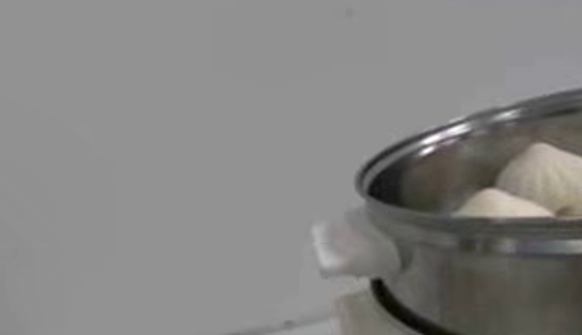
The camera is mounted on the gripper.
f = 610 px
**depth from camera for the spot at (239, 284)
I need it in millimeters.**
around 698mm

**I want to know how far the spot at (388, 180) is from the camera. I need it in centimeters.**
around 45.4cm

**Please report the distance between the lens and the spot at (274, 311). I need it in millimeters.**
around 710mm

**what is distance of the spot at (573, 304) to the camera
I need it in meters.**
around 0.275m

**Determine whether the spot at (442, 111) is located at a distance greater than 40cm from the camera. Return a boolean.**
true

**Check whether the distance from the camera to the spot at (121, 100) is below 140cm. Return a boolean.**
true

